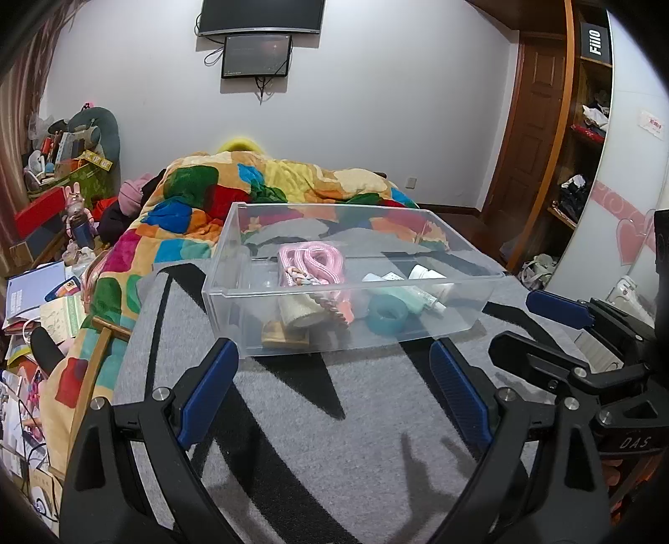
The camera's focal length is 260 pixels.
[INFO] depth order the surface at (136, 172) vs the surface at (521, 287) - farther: The surface at (136, 172)
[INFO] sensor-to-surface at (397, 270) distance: 0.33 m
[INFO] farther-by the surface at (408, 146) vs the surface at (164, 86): 0.73 m
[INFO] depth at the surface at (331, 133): 1.54 m
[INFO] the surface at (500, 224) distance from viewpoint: 1.94 m
